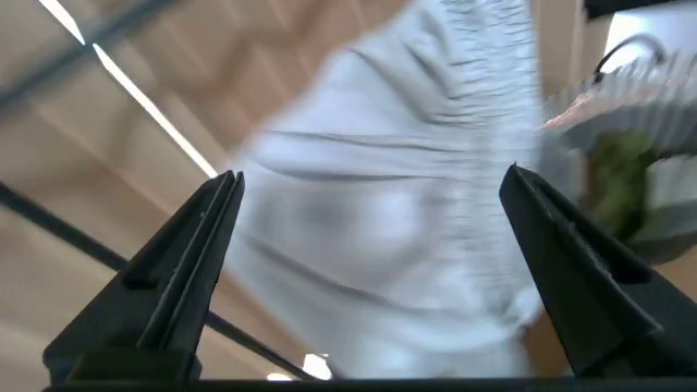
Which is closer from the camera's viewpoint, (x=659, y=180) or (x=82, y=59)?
(x=82, y=59)

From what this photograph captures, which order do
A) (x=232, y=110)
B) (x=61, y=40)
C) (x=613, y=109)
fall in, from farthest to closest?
(x=613, y=109)
(x=232, y=110)
(x=61, y=40)

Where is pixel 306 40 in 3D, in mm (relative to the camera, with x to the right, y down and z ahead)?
(-70, -289, 676)

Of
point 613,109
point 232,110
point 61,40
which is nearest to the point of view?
point 61,40

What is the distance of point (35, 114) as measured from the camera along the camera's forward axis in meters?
0.489

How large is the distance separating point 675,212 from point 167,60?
42.65 inches

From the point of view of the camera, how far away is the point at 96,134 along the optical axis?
54.1 centimetres

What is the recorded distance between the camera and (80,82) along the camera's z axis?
48.4 centimetres

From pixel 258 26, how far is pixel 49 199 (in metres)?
0.415

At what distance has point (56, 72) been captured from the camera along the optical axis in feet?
1.546

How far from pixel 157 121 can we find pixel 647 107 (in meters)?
1.241

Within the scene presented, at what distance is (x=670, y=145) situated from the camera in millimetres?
1008

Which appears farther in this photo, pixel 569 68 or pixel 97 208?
pixel 569 68

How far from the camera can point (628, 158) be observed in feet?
2.375

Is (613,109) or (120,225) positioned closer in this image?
(120,225)

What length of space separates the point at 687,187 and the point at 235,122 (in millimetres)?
952

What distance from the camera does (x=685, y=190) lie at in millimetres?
763

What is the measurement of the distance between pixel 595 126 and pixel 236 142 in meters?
1.010

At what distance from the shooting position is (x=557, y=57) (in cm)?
117.3

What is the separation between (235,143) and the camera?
0.678 m

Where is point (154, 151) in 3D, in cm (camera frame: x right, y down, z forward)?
(-31.1, -6.8, 58.5)

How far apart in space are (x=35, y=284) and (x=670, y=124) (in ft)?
4.975

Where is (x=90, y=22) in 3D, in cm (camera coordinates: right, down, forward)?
(-32.9, -22.2, 46.5)
